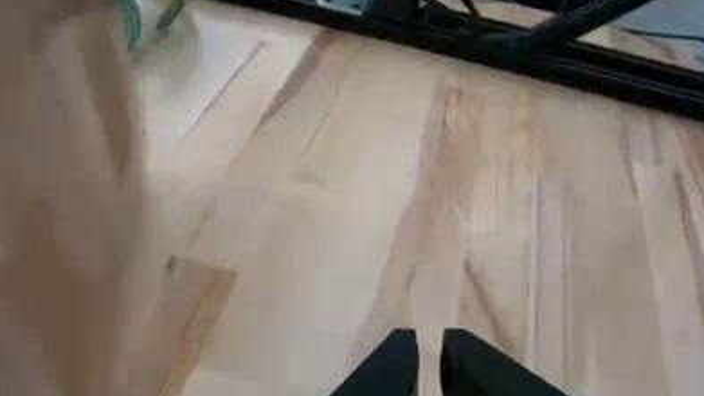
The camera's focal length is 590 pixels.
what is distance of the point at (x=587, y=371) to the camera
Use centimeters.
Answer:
About 34.9 centimeters.
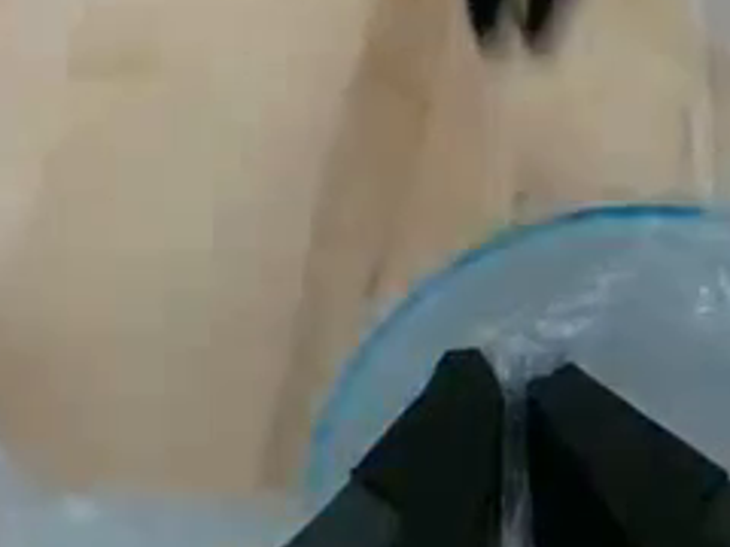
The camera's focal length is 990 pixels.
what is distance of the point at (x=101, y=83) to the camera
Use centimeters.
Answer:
About 31.9 centimeters.
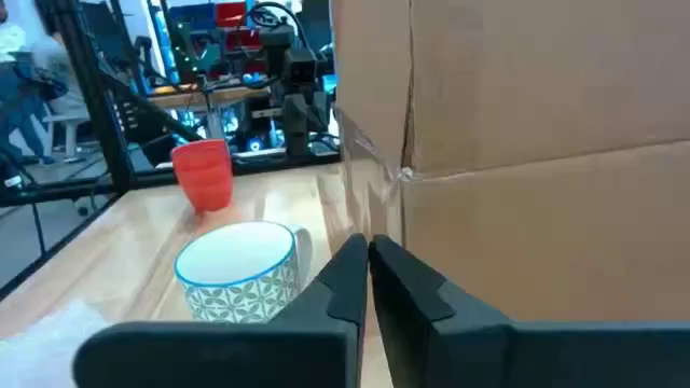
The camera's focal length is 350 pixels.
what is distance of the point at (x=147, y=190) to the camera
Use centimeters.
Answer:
About 68.8 centimeters.
